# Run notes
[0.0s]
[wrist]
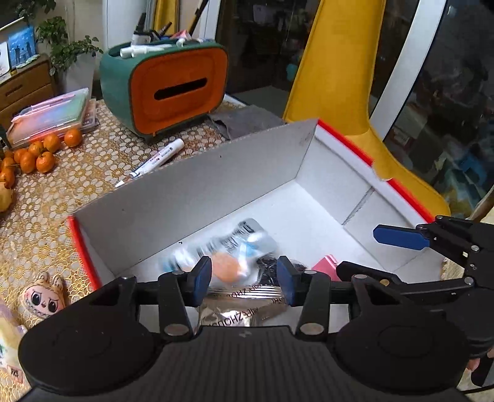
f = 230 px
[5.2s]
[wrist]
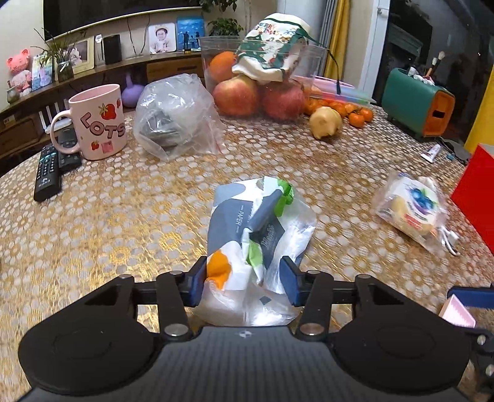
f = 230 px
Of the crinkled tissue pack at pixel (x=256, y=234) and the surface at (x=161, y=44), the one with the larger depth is the surface at (x=161, y=44).
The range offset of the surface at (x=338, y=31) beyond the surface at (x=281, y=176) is 82.3cm.
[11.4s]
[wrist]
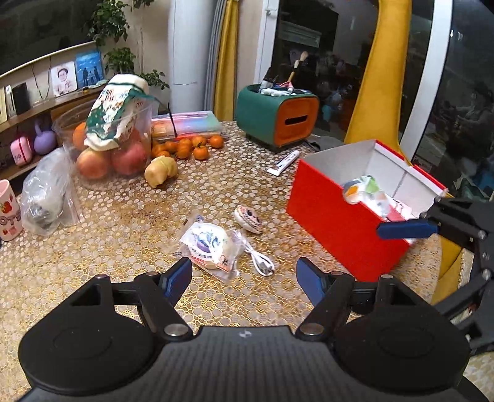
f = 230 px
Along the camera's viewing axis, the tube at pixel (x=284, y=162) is 52.1cm out.
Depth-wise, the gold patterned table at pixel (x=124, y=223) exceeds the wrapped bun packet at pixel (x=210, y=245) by 6.3cm.
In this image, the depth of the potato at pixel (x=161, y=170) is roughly 40.9cm.
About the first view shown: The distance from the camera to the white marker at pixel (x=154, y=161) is 30.2cm.
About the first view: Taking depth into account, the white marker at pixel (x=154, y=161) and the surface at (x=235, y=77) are 163.4cm apart.
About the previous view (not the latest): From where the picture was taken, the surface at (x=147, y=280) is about 16.5cm away.
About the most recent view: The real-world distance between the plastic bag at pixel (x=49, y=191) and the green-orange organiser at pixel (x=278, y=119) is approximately 49.7cm.
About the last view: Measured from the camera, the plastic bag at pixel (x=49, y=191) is 29.8cm away.
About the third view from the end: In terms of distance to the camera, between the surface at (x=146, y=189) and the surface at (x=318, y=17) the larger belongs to the surface at (x=318, y=17).
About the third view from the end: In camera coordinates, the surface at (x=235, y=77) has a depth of 163.3cm.
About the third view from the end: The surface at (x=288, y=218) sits 29.3cm from the camera.
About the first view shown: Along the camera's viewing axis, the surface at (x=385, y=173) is 45.4cm out.
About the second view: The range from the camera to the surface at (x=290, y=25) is 32.3cm.
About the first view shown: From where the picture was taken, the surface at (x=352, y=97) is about 38.7cm away.
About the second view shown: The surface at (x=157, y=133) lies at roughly 26.9cm from the camera.
